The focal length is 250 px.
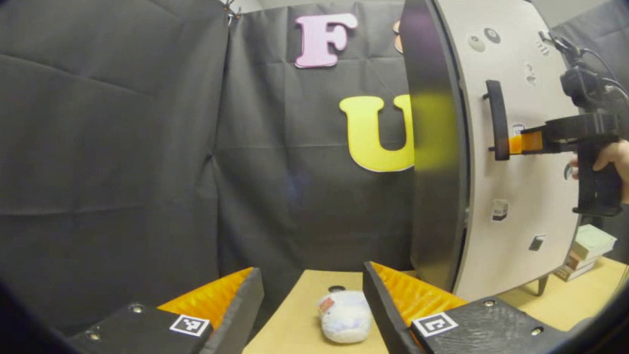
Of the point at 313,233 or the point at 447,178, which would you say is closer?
the point at 447,178

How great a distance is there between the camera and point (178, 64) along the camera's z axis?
709mm

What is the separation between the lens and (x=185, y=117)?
78.4cm

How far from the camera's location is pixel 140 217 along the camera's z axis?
1.935 ft

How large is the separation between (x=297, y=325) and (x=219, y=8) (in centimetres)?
154.0

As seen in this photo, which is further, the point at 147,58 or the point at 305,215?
the point at 305,215

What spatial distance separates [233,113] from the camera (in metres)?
0.935

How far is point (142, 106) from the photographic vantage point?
587 millimetres

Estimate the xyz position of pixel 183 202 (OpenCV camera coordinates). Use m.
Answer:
(-0.469, 0.120, 0.780)

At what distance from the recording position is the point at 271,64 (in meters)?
0.934

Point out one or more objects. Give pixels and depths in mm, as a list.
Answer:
- small white plush toy (345,317): 473 mm
- cabinet (434,174): 522 mm
- dark handle (496,120): 300 mm

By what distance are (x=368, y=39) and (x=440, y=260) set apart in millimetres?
1020

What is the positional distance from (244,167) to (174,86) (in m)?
0.456

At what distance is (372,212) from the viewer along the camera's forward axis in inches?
35.43

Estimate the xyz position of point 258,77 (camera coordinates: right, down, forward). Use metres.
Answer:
(-0.244, -0.478, 0.934)

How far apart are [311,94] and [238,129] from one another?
1.109ft

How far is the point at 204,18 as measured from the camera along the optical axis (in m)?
0.785

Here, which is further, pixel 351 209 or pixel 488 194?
pixel 351 209
